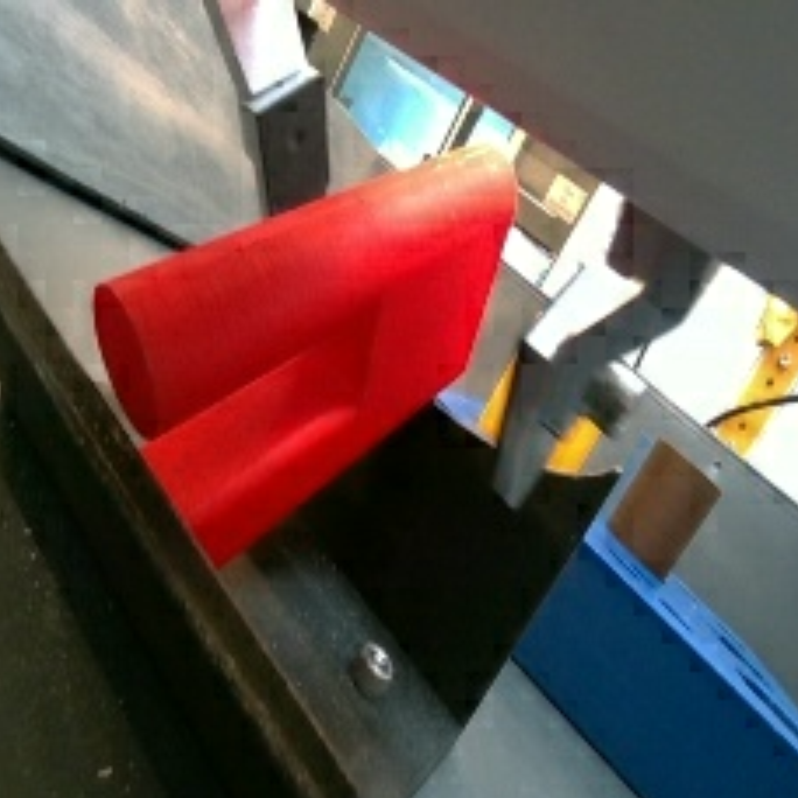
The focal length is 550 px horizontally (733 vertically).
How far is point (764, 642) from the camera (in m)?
0.47
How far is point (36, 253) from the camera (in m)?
0.21
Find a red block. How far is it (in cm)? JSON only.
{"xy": [264, 358], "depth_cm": 9.4}
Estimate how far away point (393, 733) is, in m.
0.13
